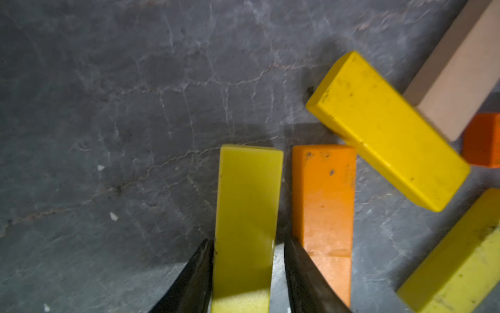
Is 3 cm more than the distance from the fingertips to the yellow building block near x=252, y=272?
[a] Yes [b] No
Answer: a
